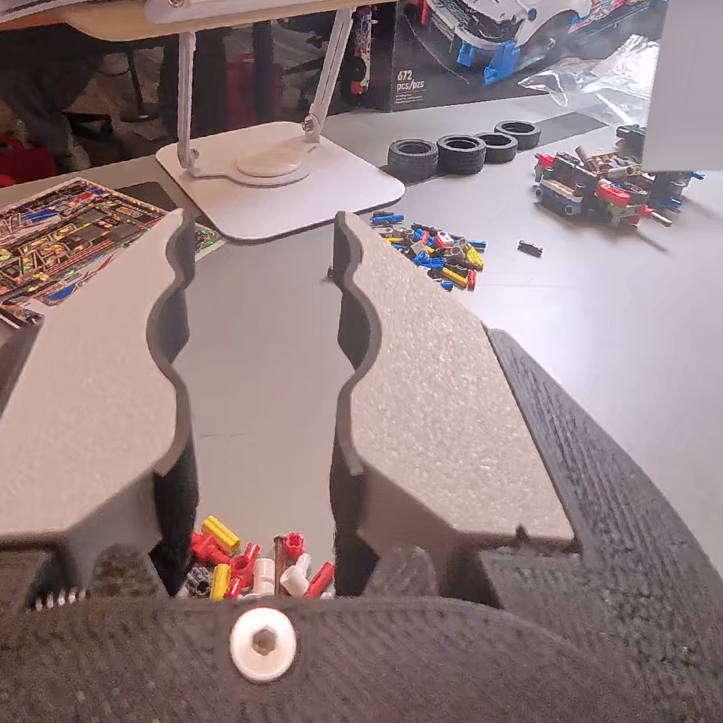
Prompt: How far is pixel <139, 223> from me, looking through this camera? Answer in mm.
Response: It's 410 millimetres away.

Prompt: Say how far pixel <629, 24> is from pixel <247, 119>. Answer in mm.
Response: Looks like 1710 millimetres.

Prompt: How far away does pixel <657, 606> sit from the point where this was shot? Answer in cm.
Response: The depth is 6.8 centimetres.

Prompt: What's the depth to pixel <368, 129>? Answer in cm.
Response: That's 57.4 centimetres.

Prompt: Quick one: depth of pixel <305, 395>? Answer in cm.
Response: Around 29.1 centimetres.

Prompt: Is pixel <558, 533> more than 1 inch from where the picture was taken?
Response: yes

